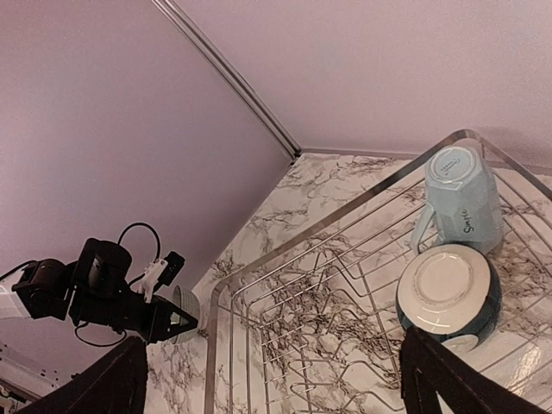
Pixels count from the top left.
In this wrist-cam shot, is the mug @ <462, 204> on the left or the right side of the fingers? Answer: The mug @ <462, 204>? right.
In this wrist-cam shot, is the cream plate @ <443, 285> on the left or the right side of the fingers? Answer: The cream plate @ <443, 285>? right.
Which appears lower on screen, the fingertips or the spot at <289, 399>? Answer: The spot at <289, 399> is lower in the photo.
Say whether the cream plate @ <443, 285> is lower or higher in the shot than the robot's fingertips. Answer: The cream plate @ <443, 285> is higher in the shot.
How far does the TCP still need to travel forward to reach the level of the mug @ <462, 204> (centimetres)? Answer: Approx. 14.6 cm.
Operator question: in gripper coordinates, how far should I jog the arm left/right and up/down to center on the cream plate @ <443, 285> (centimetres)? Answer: Go 15.4 cm right and 7.4 cm down.
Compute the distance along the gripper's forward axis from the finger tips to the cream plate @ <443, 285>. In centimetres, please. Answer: 10.9 cm in the pointing direction.
